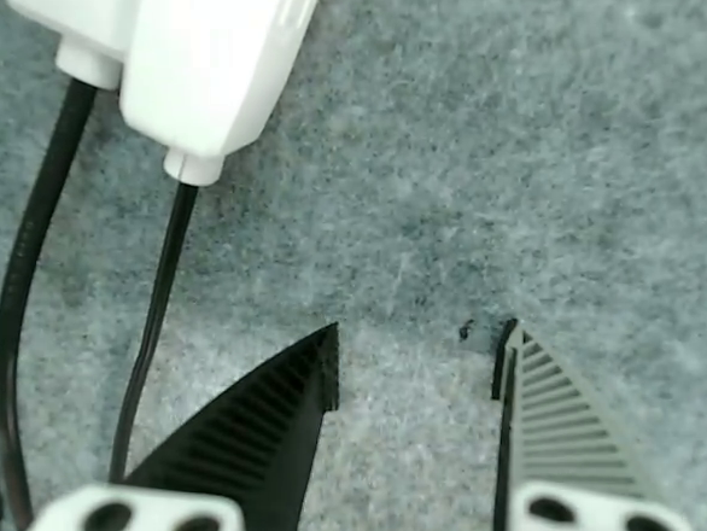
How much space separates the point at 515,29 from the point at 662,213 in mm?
47

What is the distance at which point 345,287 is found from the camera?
120 millimetres

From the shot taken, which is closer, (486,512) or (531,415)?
(531,415)

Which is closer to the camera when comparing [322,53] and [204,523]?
[204,523]

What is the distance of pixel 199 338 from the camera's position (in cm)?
12.7

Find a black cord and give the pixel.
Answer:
(159, 298)

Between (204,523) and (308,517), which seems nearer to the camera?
(204,523)

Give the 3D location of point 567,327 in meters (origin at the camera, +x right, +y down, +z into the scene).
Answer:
(0.046, 0.013, 0.119)

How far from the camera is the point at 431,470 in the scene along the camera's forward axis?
13.1cm

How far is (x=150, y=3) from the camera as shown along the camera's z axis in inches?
3.22

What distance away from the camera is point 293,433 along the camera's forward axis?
0.097m

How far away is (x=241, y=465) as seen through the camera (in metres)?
0.086

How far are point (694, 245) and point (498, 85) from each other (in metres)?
0.052

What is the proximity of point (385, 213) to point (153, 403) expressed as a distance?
72 mm

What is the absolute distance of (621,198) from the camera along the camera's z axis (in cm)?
11.0

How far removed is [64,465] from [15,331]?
46mm

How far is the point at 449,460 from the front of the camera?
0.427 ft

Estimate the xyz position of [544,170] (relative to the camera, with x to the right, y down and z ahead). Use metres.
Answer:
(0.038, -0.019, 0.110)
